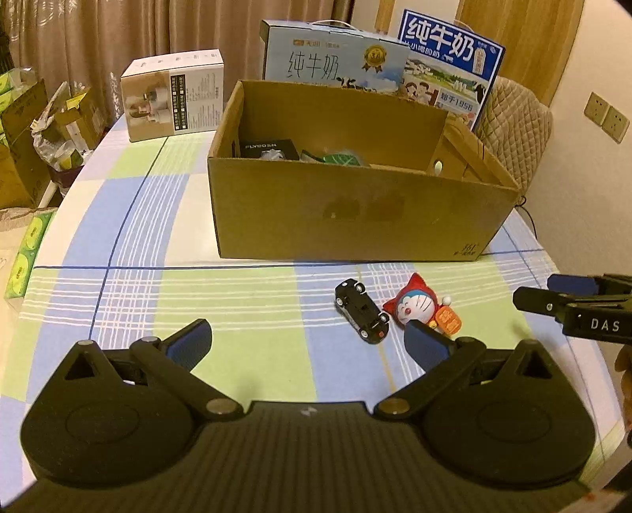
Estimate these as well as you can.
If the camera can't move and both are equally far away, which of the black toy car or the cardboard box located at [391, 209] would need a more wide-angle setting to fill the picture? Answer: The cardboard box
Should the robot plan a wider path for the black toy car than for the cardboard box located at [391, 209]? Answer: No
